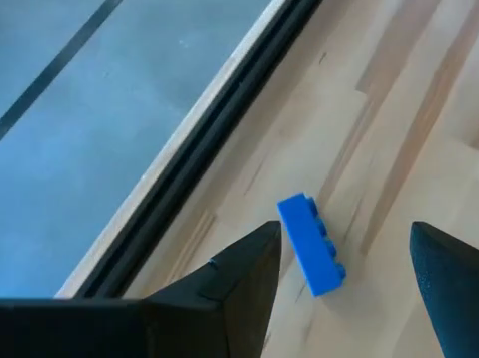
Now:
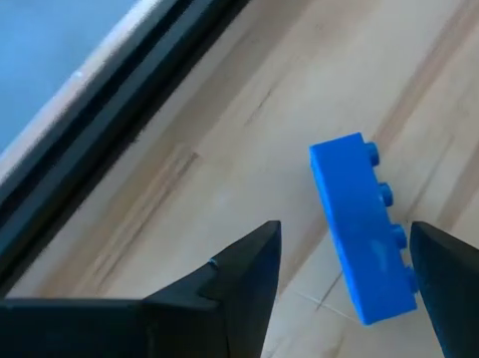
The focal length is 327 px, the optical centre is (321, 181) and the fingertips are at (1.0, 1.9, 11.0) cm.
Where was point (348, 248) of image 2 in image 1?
[302, 257]
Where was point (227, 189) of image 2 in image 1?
[235, 234]
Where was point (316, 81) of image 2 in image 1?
[282, 163]
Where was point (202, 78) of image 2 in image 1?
[217, 168]
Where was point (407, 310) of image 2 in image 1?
[338, 286]
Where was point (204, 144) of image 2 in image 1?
[221, 208]
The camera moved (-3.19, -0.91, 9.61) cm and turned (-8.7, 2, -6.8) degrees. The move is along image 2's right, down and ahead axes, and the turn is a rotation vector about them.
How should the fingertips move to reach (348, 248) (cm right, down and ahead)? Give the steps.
In image 1: (302, 257)
Lens distortion: small
With the camera's turn undone = (302, 257) rotated by (8.7, -2, 6.8) degrees = (285, 203)
Disparity in x = 285 − 348 = -63 px
Pixels from centre = 285 − 321 = -36 px
Depth = (focal length × move right − pixels from centre × move ahead) / disparity = (327 × (-3.19) − (-36) × 9.61) / (-63) = (-1043.13 − (-345.96)) / (-63) = -697.17 / (-63) = 11.1 cm
Right of the camera = (x − centre x) × depth / focal length = (348 − 321) × 11.1 / 327 = 0.9 cm
Down from the camera = (y − centre y) × depth / focal length = (248 − 181) × 11.1 / 327 = 2.3 cm
Offset = (right, down, depth) − fingertips = (0.9, 2.3, 11.1) − (1.0, 1.9, 11.0) = (-0.1, 0.4, 0.1) cm
Between the fingers? yes
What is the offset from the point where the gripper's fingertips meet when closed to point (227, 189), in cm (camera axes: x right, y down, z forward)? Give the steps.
In image 1: (235, 234)
Lens distortion: small
With the camera's turn undone = (235, 234) rotated by (8.7, -2, 6.8) degrees = (221, 173)
Disparity in y = 173 − 189 = -16 px
Pixels from centre = 173 − 181 = -8 px
Depth = (focal length × move down − pixels from centre × move ahead) / disparity = (327 × (-0.91) − (-8) × 9.61) / (-16) = (-297.57 − (-76.88)) / (-16) = -220.69 / (-16) = 13.8 cm
Right of the camera = (x − centre x) × depth / focal length = (227 − 321) × 13.8 / 327 = -4.0 cm
Down from the camera = (y − centre y) × depth / focal length = (189 − 181) × 13.8 / 327 = 0.3 cm
Offset = (right, down, depth) − fingertips = (-4.0, 0.3, 13.8) − (1.0, 1.9, 11.0) = (-5.0, -1.6, 2.8) cm
Between the fingers? no
